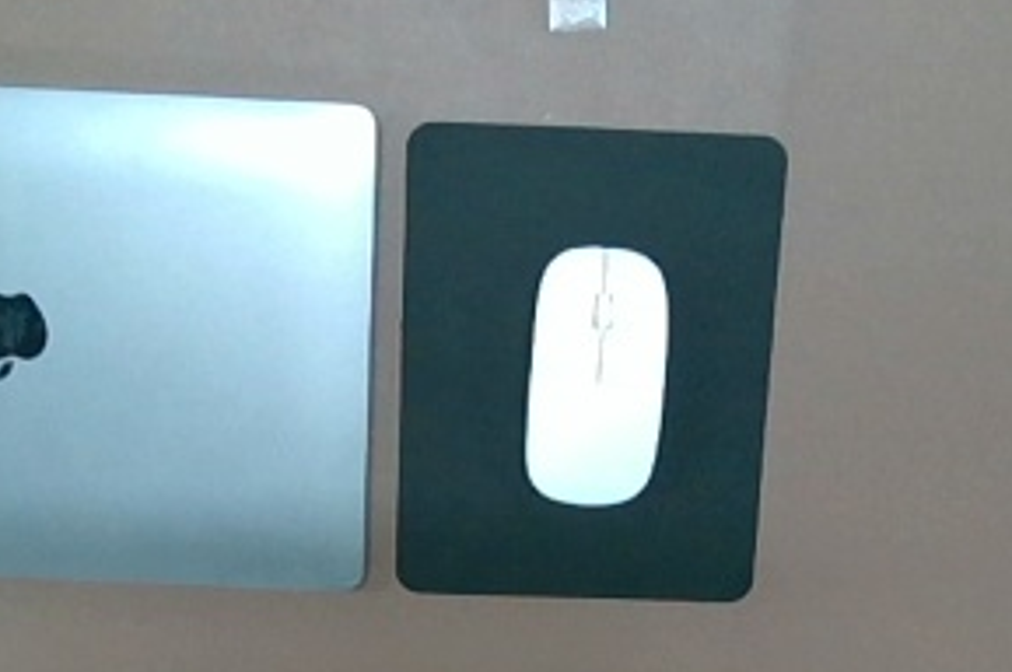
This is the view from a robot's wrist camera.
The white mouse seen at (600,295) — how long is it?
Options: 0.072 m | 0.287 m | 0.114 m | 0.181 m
0.114 m
